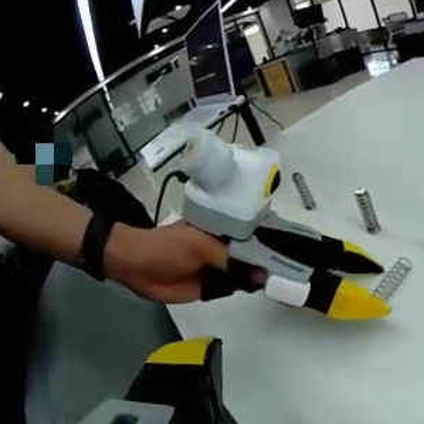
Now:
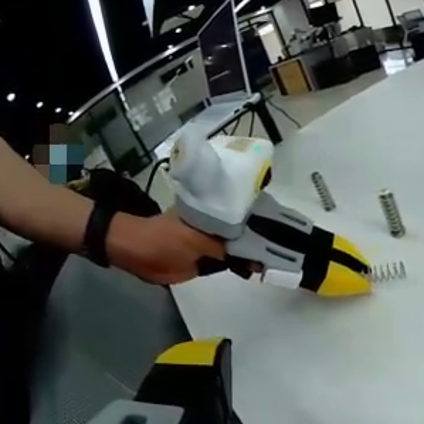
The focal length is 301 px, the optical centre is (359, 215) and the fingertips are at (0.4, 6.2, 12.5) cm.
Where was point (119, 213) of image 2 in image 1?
[118, 224]
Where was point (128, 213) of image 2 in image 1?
[127, 224]
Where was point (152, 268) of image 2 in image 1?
[150, 279]
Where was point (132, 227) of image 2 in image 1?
[132, 239]
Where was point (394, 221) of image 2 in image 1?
[370, 219]
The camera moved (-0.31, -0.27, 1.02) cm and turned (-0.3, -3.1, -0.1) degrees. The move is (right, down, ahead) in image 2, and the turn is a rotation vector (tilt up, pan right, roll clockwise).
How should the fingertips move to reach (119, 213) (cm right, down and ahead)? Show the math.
In image 1: (118, 224)
Lens distortion: too large to triangulate
Estimated depth ≈ 20.7 cm
Right of the camera ≈ -21.5 cm
Down from the camera ≈ -0.2 cm
From the fingertips = (right, down, depth) - fingertips = (-21.5, -0.2, 20.7) - (0.4, 6.2, 12.5) = (-21.9, -6.4, 8.2) cm
Between the fingers? no
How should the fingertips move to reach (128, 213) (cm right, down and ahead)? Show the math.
In image 1: (127, 224)
Lens distortion: too large to triangulate
Estimated depth ≈ 21.8 cm
Right of the camera ≈ -21.4 cm
Down from the camera ≈ -0.2 cm
From the fingertips = (right, down, depth) - fingertips = (-21.4, -0.2, 21.8) - (0.4, 6.2, 12.5) = (-21.8, -6.4, 9.3) cm
Between the fingers? no
